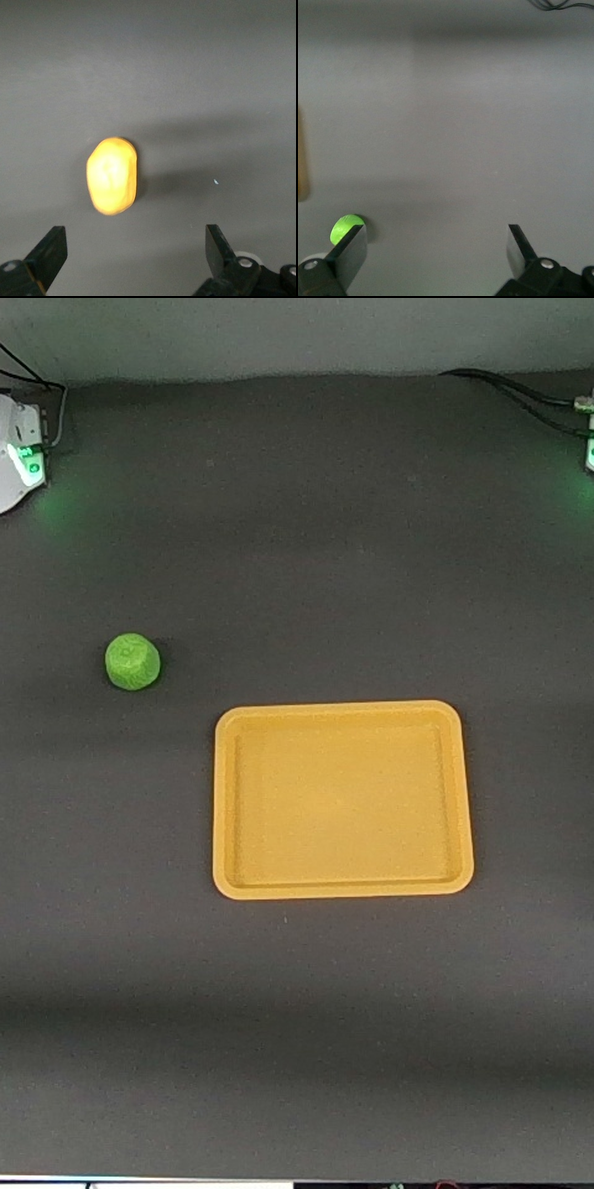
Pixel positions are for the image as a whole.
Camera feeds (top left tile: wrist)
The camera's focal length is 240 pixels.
Prompt: How far are the gripper fingertips from the potato at (113, 176) in centimeters? Answer in JSON.
Response: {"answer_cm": 11}

